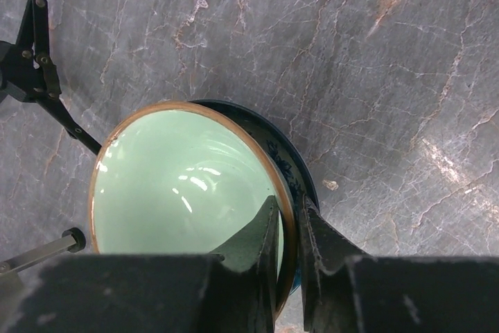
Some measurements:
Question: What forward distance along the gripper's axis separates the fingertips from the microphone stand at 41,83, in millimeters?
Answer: Around 116 millimeters forward.

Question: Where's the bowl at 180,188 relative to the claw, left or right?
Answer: That's left.

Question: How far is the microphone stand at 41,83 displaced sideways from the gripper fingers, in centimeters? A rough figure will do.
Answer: Approximately 19 centimeters left.

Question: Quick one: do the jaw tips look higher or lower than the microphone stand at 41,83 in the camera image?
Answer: In the camera image, the jaw tips appear lower than the microphone stand at 41,83.

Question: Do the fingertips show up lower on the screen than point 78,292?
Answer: No.

